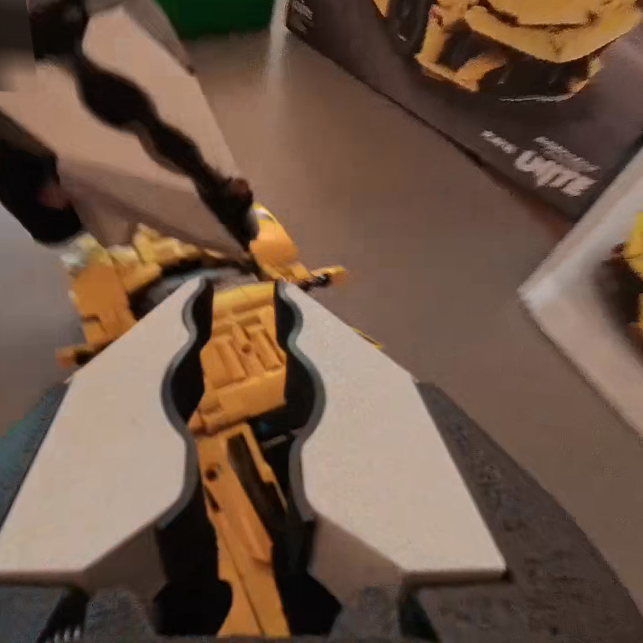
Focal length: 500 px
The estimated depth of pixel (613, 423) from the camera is 12.0 inches.
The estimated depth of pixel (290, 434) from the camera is 7.4 inches.
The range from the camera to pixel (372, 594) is 2.4 inches.
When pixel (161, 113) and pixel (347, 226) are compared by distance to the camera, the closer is pixel (161, 113).
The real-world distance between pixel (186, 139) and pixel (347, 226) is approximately 8.8 inches.
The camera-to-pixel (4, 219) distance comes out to 12.8 inches.
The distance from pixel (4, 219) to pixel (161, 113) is 9.2 inches.
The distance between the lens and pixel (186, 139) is 6.5 inches.
